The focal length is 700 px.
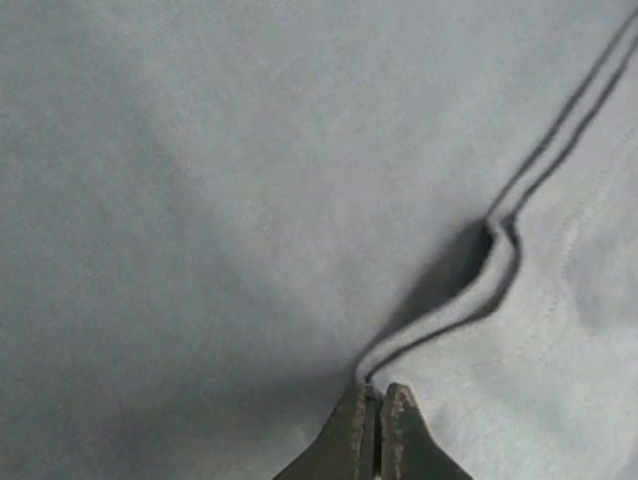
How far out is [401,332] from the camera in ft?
0.503

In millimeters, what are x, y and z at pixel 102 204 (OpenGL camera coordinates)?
(-35, 6, -117)

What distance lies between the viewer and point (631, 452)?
213mm

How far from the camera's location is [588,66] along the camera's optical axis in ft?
0.588

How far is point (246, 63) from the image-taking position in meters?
0.128

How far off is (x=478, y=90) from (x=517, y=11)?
0.071 feet

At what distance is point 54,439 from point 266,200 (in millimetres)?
56

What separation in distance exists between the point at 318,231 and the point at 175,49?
0.139 ft

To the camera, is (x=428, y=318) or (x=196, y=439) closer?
(x=196, y=439)

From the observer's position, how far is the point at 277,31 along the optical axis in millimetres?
131

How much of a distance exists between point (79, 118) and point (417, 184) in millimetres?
70

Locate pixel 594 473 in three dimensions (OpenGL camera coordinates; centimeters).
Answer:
(8.6, -7.2, -20.4)

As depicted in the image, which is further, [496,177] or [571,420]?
[571,420]

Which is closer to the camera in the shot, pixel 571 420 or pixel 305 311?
pixel 305 311

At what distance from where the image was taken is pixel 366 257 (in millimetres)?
147

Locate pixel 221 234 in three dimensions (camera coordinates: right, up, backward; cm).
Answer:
(-1.7, 0.1, -12.9)

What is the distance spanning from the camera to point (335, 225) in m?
0.142

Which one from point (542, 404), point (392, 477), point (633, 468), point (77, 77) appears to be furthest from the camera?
point (633, 468)

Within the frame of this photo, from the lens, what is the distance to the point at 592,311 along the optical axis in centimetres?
19.3

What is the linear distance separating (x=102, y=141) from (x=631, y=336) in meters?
0.163

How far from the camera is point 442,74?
15.3cm

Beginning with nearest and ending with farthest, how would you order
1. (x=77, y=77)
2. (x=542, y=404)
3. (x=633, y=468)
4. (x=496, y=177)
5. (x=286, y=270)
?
(x=77, y=77), (x=286, y=270), (x=496, y=177), (x=542, y=404), (x=633, y=468)

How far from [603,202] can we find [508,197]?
0.040m
